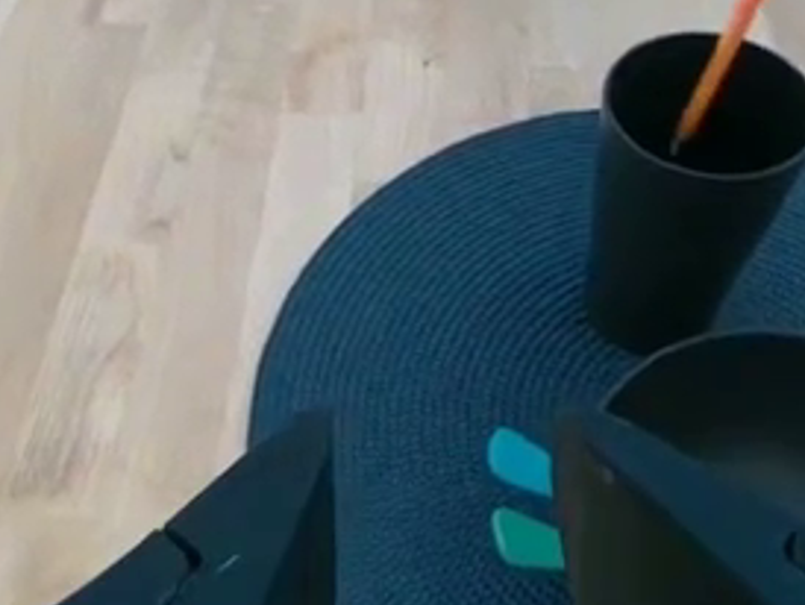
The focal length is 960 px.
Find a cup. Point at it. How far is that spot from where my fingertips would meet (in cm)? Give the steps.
Where the fingertips would meet: pixel (436, 437), depth ~ 11.0 cm
Cup: pixel (688, 201), depth ~ 33.5 cm
Forward = object depth - fingertip depth = 33.5 - 11.0 = 22.5 cm
Right of the fingertips ~ 11.0 cm
Down from the fingertips ~ -4.4 cm
Total distance = sqrt(forward**2 + right**2 + down**2) = sqrt(22.5**2 + 11.0**2 + (-4.4)**2) = 25.4 cm
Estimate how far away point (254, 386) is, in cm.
44.3
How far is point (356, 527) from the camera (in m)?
0.399
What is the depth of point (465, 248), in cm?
47.7
